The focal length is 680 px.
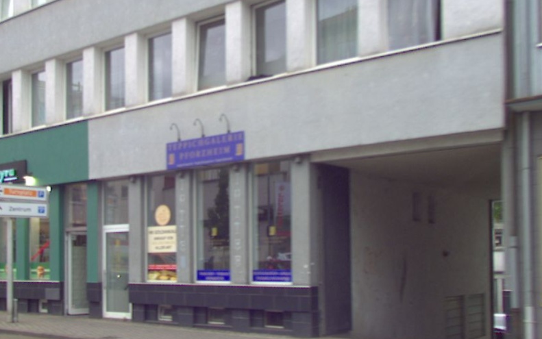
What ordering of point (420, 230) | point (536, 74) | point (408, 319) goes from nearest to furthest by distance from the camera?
point (536, 74) → point (408, 319) → point (420, 230)

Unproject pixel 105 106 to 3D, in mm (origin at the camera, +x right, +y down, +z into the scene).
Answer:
(-4345, -1615, 17757)

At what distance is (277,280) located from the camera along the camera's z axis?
1431 centimetres

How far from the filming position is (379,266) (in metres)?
16.4

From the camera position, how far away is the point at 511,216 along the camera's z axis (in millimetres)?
11940

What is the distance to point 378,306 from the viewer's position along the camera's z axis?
1617 centimetres

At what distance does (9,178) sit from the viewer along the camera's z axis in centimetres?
1883

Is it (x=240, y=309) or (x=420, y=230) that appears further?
(x=420, y=230)

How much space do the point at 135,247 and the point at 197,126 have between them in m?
3.35

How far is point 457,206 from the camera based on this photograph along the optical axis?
21.2 m

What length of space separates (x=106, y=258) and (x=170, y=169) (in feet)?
10.6

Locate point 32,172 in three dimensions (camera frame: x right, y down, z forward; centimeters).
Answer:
(-666, 3, 1850)

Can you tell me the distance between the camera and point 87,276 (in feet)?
61.3

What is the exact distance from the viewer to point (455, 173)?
16509 millimetres

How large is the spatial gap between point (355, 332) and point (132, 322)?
533 centimetres

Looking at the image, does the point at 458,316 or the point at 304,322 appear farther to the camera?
the point at 458,316

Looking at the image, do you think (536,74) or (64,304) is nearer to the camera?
(536,74)

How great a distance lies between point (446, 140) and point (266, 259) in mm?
5132

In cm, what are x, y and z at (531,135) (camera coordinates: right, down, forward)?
(413, -48, 1192)

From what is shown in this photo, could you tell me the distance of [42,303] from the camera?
18.5 meters

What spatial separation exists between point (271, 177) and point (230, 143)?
169 inches

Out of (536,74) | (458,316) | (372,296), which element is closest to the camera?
(536,74)

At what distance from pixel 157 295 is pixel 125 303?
2.59 metres
